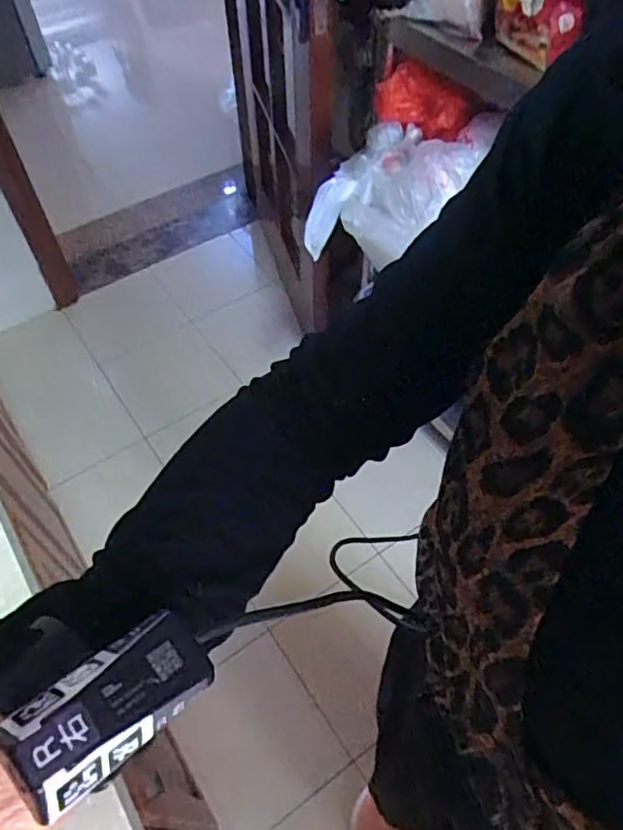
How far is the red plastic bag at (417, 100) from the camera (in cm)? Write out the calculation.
Edges: (380, 81), (463, 129)
Actual size ≈ 15.9 cm
Size in the image = √((463 - 380)² + (129 - 81)²) = 96 px
Focal length ≈ 610 px
Depth = focal length · actual size / size in the image = 610 · 15.9 / 96 = 101.0 cm
